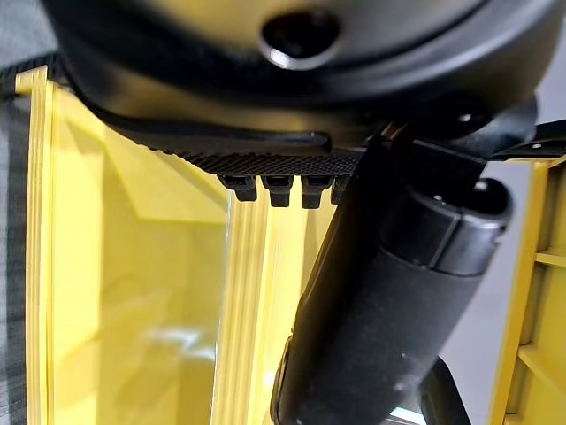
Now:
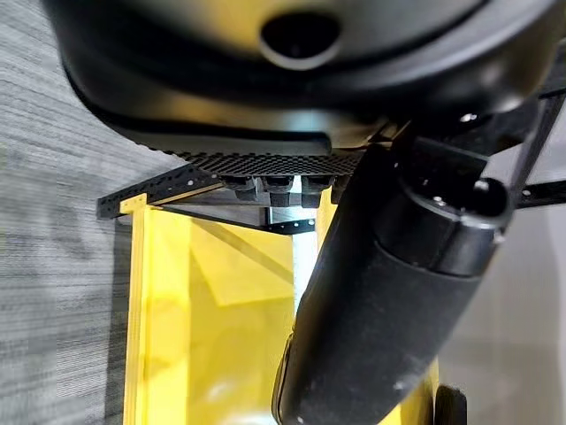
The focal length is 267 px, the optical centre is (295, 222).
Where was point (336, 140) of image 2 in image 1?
on the gripper
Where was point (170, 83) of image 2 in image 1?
on the gripper
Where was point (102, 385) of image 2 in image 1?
[0, 284]
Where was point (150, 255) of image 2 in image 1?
[53, 146]
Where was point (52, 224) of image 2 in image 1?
out of view
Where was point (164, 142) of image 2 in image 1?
on the gripper
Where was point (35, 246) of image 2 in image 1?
out of view
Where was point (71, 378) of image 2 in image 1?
out of view
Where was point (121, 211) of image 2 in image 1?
[16, 90]
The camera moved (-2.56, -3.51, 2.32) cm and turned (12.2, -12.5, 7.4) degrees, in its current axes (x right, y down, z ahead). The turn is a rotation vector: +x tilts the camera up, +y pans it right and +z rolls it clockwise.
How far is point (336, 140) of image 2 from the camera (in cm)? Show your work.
In image 1: it moves with the camera, so can't triangulate
Estimated depth ≈ 6.6 cm
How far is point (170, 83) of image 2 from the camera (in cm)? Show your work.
In image 1: it moves with the camera, so can't triangulate
Estimated depth ≈ 4.9 cm
